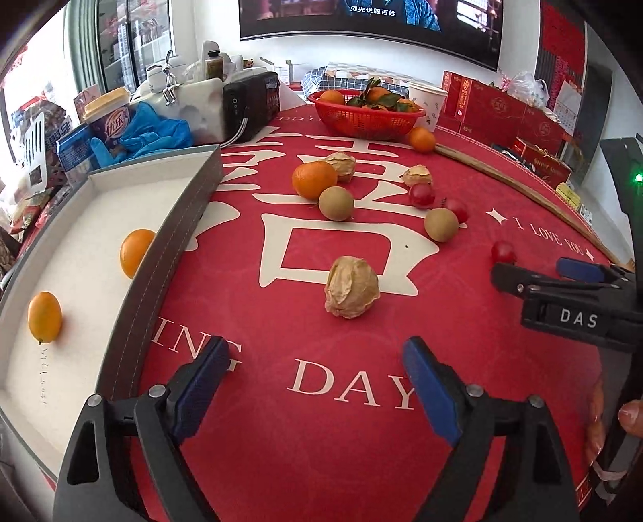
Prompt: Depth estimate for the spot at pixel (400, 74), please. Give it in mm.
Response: The spot at pixel (400, 74) sits about 1233 mm away.

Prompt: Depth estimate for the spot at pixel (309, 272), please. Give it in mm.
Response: The spot at pixel (309, 272) sits about 151 mm away.

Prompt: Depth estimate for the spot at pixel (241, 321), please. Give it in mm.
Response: The spot at pixel (241, 321) sits about 129 mm away.

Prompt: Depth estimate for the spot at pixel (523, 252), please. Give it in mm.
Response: The spot at pixel (523, 252) sits about 166 mm away.

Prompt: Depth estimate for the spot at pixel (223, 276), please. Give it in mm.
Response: The spot at pixel (223, 276) sits about 149 mm away.

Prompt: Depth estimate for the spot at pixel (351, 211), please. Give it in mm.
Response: The spot at pixel (351, 211) sits about 171 mm away.

